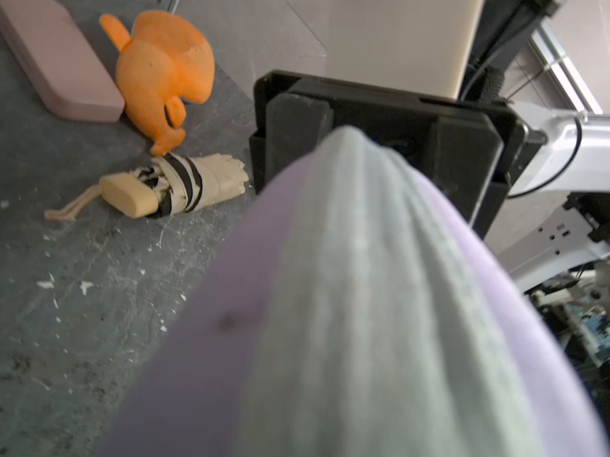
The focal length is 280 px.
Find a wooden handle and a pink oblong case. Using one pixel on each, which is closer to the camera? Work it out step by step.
Wooden handle: at (129, 196), depth ≈ 27.6 cm
Pink oblong case: at (54, 61), depth ≈ 30.5 cm
Comparison: 27.6 < 30.5
Answer: wooden handle
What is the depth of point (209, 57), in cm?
44.6
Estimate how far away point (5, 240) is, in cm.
22.7
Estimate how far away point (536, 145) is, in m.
0.20
